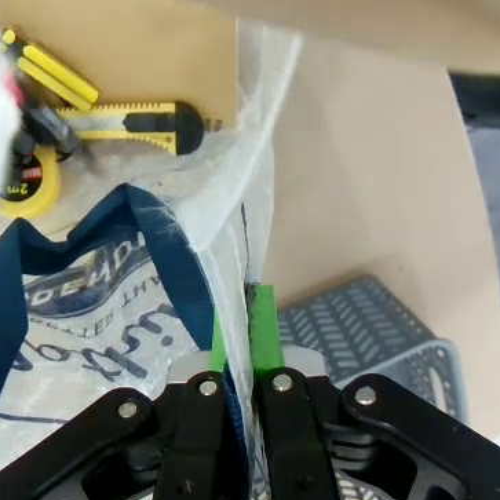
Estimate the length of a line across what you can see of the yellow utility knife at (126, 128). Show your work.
Physical size ≈ 9.1 cm
Edge pixels: (73, 128), (203, 128)
Apparent size = 203 - 73 = 130 px
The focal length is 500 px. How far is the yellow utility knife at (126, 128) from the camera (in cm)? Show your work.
Depth = focal length · physical size / apparent size = 500 · 9.1 / 130 = 35.0 cm
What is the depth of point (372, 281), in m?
0.42
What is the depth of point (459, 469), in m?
0.07
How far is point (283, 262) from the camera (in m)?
0.42
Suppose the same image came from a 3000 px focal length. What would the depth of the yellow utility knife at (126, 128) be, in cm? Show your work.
Depth = focal length · physical size / apparent size = 3000 · 9.1 / 130 = 210.0 cm
